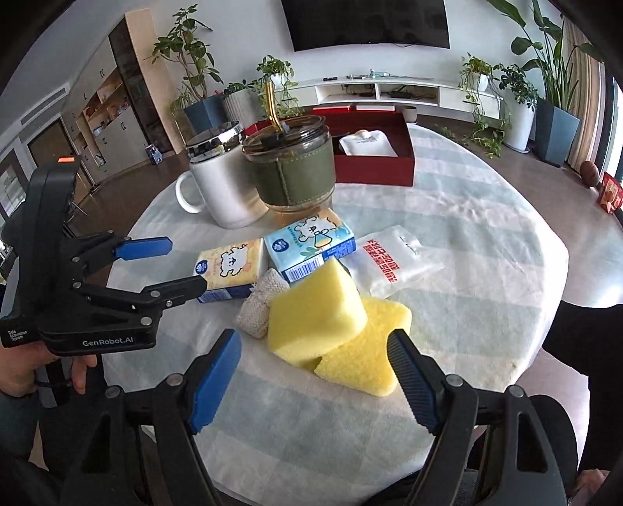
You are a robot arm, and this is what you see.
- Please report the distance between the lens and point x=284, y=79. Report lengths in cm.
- Somewhere near 150.6 cm.
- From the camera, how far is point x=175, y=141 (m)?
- Point x=175, y=141 sits about 2.233 m away.
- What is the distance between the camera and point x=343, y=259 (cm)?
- 21.8 cm from the camera.
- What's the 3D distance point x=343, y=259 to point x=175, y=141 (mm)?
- I get 3055 mm.
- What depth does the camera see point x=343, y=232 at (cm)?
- Close to 20.7 cm.
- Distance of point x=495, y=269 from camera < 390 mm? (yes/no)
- Yes
